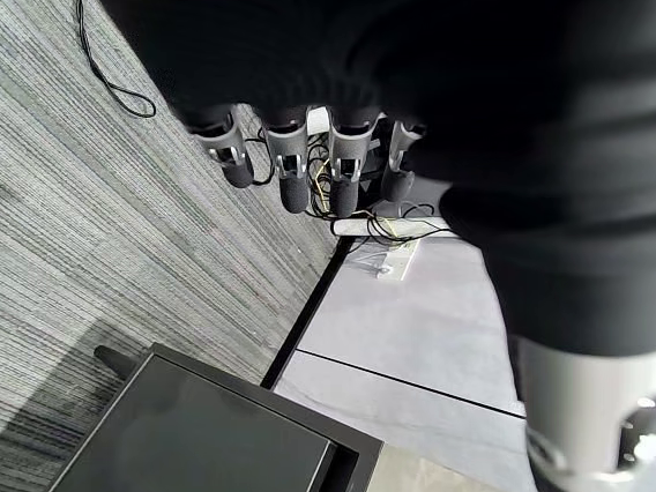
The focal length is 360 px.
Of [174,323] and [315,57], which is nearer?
[315,57]

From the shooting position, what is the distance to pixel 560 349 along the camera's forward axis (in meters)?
0.067

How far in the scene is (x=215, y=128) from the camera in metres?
0.129

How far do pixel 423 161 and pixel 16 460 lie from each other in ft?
2.807

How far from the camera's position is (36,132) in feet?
1.939

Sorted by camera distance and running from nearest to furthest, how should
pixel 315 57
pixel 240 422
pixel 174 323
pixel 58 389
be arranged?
pixel 315 57
pixel 240 422
pixel 58 389
pixel 174 323

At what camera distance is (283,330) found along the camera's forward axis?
1080 mm

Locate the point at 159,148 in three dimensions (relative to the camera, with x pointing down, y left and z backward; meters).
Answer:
(-0.199, 0.343, -0.746)

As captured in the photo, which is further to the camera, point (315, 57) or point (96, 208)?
point (96, 208)

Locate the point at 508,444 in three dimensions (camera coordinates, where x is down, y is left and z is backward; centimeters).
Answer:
(34.7, -31.5, -62.1)

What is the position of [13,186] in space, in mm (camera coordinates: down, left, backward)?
(-93, 495, -575)

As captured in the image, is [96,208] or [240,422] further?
[96,208]

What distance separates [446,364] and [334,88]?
778 mm

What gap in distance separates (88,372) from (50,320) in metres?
0.125

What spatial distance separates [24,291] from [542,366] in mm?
757

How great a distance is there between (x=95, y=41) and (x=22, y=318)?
48.7 centimetres

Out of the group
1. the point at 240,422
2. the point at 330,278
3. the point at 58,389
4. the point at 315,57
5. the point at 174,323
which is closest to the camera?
the point at 315,57

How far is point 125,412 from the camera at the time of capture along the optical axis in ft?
1.470

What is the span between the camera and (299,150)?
14.9 cm

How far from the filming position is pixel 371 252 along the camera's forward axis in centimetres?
103.3

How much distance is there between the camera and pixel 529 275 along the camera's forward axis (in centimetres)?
6.3

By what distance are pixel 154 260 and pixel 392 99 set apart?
2.615 ft

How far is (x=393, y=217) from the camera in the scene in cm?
104.7
